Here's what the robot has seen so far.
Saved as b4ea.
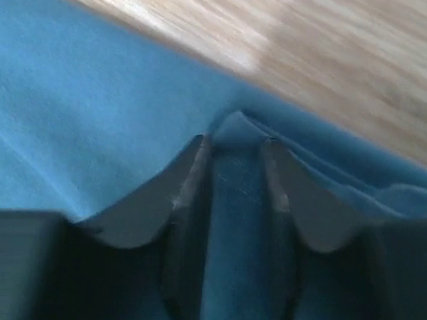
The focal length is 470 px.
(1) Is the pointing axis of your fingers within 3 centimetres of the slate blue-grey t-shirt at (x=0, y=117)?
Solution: no
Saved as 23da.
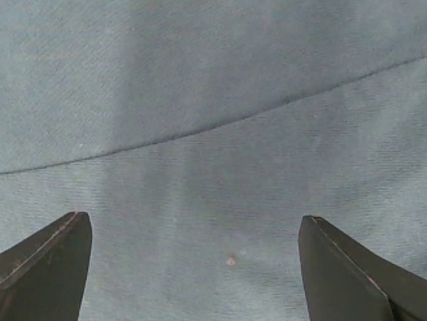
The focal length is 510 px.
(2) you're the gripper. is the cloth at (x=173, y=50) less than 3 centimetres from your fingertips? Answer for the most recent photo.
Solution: no
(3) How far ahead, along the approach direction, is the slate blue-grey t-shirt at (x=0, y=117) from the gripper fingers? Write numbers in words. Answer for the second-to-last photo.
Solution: two centimetres
